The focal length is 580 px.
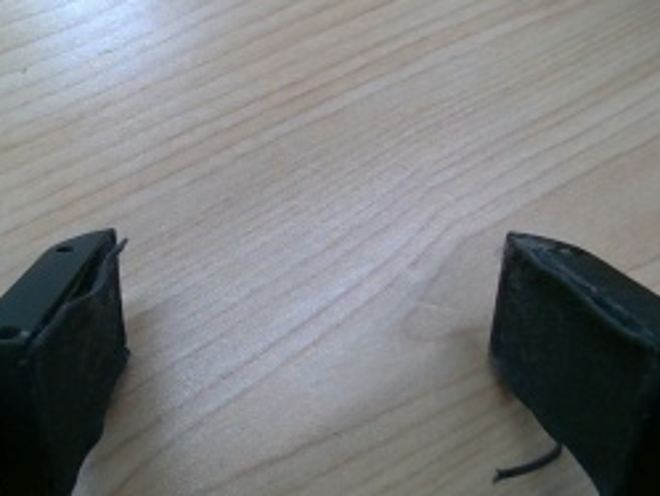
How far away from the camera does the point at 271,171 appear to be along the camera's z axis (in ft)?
0.41

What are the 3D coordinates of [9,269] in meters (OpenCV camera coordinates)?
(-0.065, 0.004, 0.108)

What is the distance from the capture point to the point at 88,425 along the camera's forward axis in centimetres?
7.6

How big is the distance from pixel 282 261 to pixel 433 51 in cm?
7.0

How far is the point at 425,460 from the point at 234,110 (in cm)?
8.5

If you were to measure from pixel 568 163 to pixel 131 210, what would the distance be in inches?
3.79

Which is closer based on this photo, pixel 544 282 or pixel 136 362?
pixel 544 282

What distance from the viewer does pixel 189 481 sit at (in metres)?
0.09

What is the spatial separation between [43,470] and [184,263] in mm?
54

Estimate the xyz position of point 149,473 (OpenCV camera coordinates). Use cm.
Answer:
(-3.1, 3.9, 9.4)

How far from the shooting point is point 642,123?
0.14 meters

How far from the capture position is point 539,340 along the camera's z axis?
3.32 inches

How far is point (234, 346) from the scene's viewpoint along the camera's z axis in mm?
106

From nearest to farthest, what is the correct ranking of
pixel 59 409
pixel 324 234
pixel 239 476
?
pixel 59 409 → pixel 239 476 → pixel 324 234

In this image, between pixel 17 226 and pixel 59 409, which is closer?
pixel 59 409

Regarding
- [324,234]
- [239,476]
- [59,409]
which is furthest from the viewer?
[324,234]

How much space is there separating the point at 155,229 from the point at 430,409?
0.06 meters

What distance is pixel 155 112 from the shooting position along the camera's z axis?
0.13 meters

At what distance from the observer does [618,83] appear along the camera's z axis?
149 mm

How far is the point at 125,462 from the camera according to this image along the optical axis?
0.309 feet

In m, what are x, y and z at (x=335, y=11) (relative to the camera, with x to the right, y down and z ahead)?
(0.001, -0.061, 0.152)

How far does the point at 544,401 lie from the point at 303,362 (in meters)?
0.04
